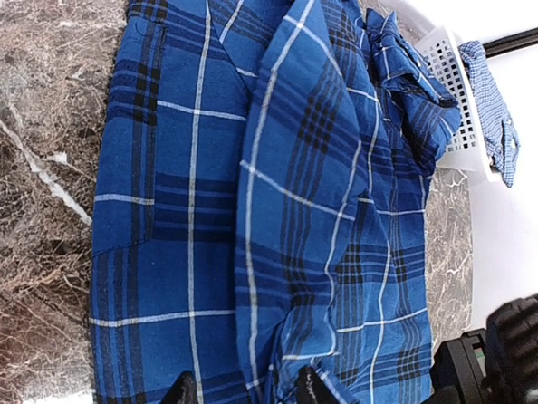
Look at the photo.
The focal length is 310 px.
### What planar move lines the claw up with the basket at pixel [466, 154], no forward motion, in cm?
31 to the right; 3 up

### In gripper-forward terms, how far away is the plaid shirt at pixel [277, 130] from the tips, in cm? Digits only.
15

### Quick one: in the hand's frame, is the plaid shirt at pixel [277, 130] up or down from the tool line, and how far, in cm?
6 up

